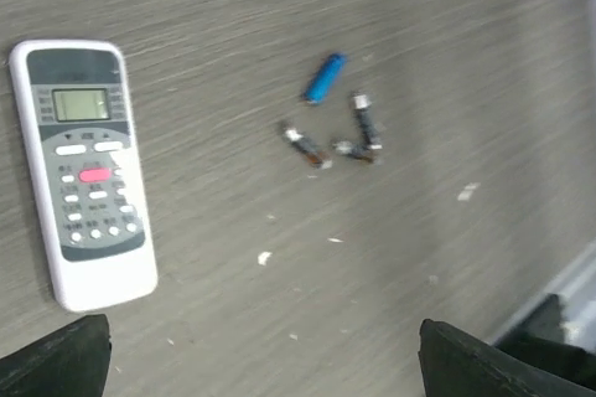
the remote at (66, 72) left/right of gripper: left
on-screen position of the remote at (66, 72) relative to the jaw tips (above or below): above
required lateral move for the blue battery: right
